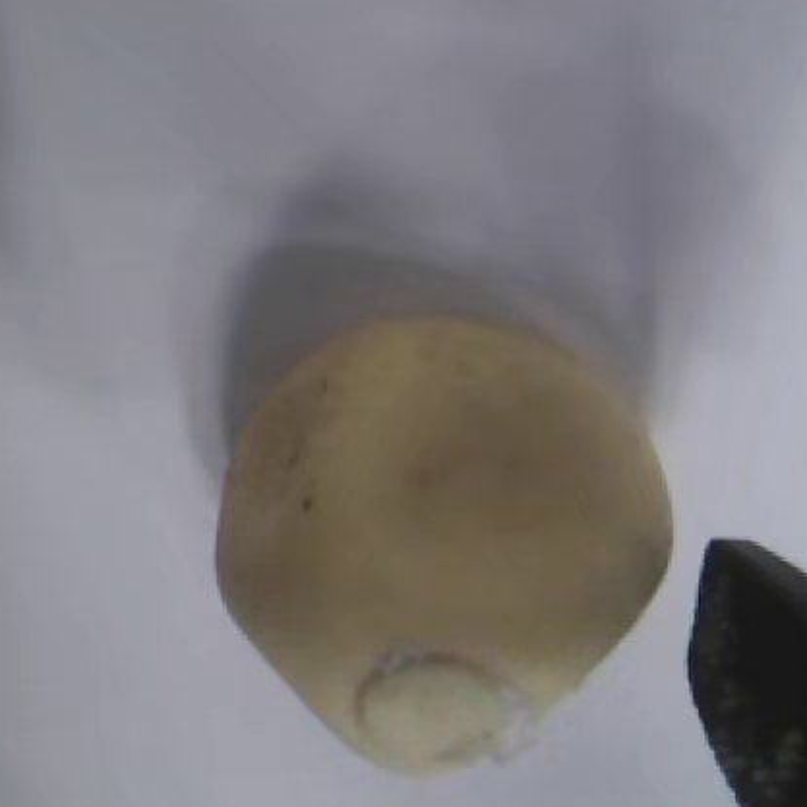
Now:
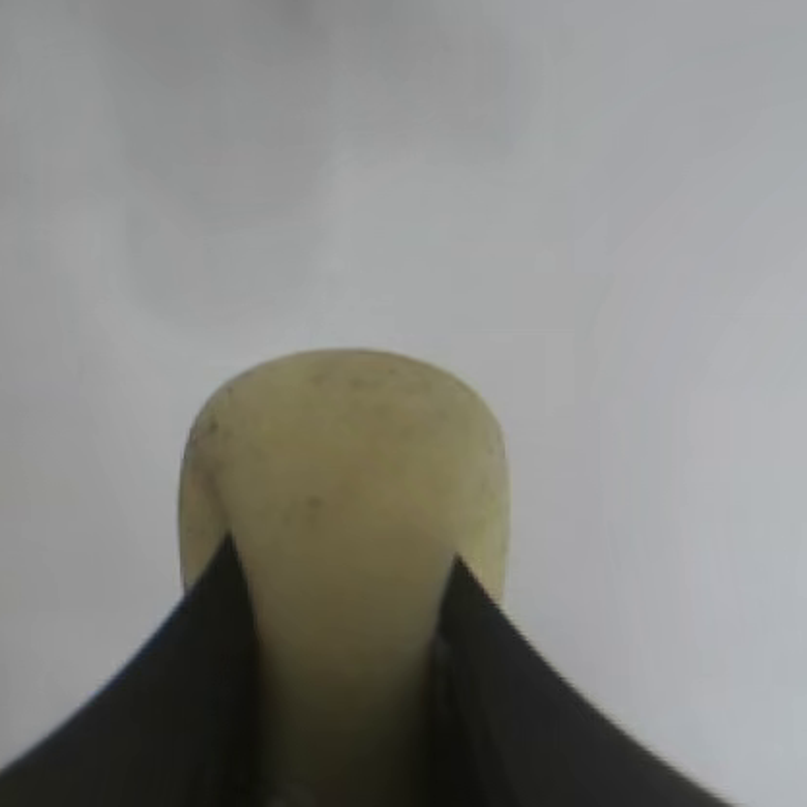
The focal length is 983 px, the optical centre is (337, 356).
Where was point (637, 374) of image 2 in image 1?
[727, 405]
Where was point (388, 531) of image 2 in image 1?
moved
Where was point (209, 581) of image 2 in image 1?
on the gripper
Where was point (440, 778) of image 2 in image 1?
on the gripper
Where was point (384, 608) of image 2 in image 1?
moved
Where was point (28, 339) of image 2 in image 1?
out of view
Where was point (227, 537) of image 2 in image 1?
on the gripper
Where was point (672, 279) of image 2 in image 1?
[789, 263]
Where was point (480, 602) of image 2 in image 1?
on the gripper
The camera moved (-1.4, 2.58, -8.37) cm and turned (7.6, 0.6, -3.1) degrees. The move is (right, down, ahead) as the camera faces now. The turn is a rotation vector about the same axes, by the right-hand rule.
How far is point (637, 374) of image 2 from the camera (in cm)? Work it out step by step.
Same point in image 1: (727, 405)
Lens distortion: small
With the camera's turn undone = (727, 405) rotated by (-7.6, -0.6, 3.1) degrees = (715, 558)
Shift in y = 558 − 374 = 184 px
Pixels from centre = 558 − 356 = 202 px
Depth = (focal length × move down − pixels from centre × move ahead) / shift = (983 × 2.58 − 202 × (-8.37)) / 184 = (2536.14 − (-1690.74)) / 184 = 4226.88 / 184 = 23.0 cm
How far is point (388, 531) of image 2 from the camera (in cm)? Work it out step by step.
Same point in image 1: it moved, so can't triangulate
Estimated depth ≈ 10.3 cm
